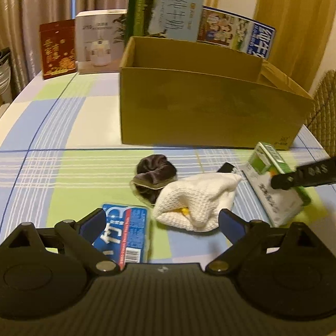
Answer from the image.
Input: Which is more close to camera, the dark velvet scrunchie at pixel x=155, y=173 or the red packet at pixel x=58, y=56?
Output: dark velvet scrunchie
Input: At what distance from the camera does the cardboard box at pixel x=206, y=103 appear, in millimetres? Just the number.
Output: 256
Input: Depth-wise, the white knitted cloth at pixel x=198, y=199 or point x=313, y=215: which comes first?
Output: white knitted cloth at pixel x=198, y=199
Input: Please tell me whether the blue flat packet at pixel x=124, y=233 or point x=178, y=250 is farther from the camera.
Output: point x=178, y=250
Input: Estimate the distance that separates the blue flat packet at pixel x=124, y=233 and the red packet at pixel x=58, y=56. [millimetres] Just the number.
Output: 516
